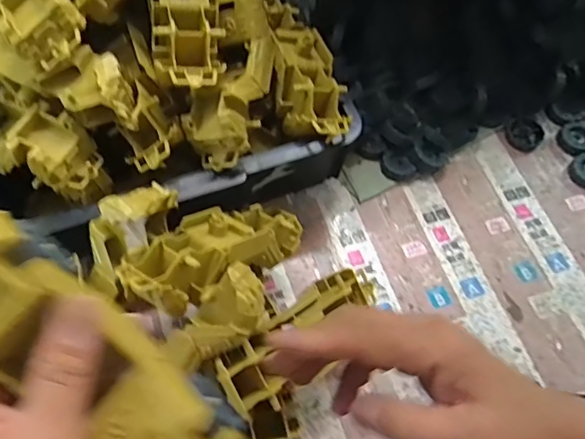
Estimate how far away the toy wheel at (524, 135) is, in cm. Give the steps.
Endpoints: (504, 135), (544, 135)
Actual size ≈ 4.4 cm
Size in the image = 544 − 504 = 40 px
Focal length ≈ 520 px
Depth = focal length × actual size ÷ size in the image = 520 × 4.4 ÷ 40 = 57.2 cm
